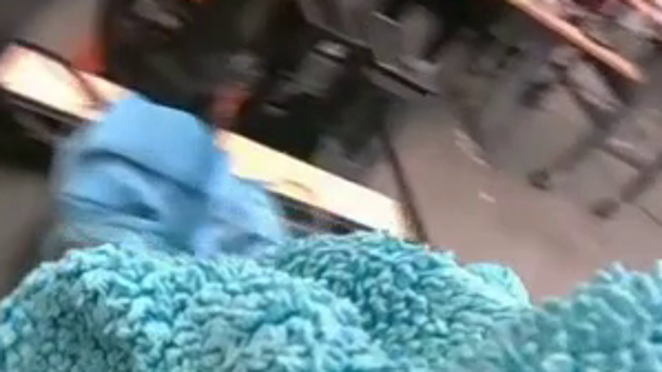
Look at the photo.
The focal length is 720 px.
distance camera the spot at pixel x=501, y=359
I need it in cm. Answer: I'd estimate 7.2 cm.
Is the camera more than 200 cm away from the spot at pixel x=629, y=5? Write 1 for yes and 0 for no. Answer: 1
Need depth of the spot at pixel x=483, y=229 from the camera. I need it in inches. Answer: Its depth is about 125.5 in.
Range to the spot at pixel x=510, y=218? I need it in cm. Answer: 343.0 cm, roughly.
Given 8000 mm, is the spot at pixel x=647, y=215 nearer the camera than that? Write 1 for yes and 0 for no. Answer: 1
